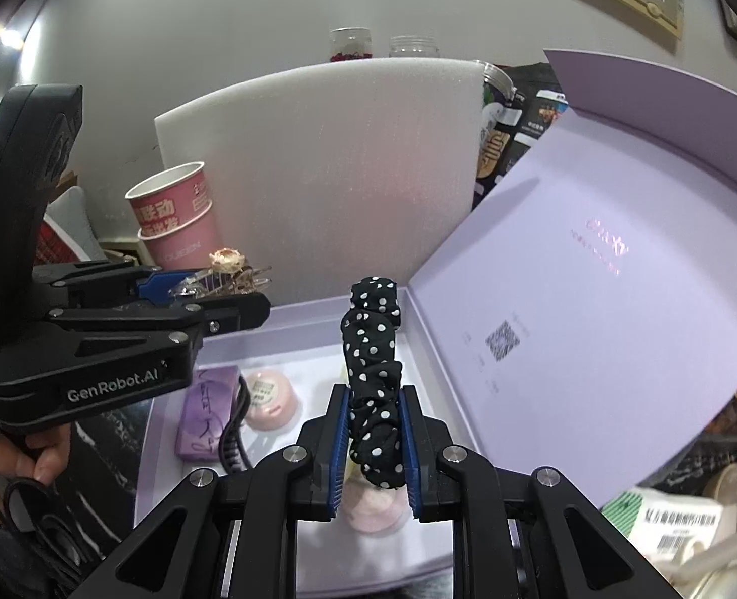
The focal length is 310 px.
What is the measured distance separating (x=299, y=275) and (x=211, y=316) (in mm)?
191

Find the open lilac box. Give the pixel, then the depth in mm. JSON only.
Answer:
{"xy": [431, 316], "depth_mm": 233}

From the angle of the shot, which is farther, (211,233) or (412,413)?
(211,233)

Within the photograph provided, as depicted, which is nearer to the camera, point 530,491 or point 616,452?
point 530,491

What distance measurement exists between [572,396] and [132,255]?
1177 mm

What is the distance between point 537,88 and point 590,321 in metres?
0.24

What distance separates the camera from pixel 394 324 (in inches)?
5.33

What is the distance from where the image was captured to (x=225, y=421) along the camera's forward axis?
217 mm

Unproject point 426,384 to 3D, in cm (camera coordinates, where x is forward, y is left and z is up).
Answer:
(24.6, -4.8, -7.0)

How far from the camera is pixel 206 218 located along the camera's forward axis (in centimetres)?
27.0

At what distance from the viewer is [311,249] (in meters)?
0.29

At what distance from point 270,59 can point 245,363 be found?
0.47 meters

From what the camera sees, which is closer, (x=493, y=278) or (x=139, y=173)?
(x=493, y=278)

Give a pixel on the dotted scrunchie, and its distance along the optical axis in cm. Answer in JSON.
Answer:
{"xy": [372, 370], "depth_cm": 11.6}

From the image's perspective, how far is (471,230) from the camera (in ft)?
0.76

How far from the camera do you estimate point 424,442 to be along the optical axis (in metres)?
0.08

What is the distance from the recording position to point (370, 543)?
158mm

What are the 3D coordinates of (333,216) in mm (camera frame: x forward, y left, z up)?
(262, 30, 73)

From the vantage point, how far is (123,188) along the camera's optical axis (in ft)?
2.23
